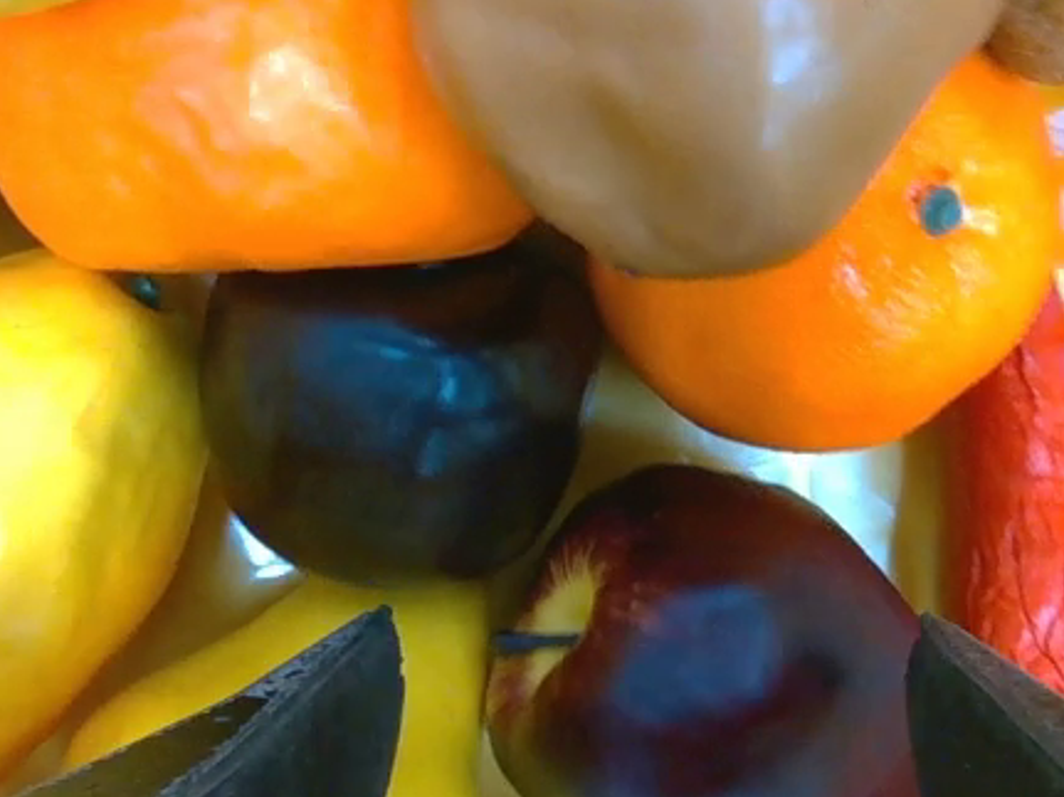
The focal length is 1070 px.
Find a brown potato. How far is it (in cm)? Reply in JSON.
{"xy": [692, 62], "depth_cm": 9.3}
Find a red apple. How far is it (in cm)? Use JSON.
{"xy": [699, 660], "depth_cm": 15.5}
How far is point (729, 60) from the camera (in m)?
0.093
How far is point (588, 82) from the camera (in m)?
0.096
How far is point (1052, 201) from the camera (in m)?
0.158
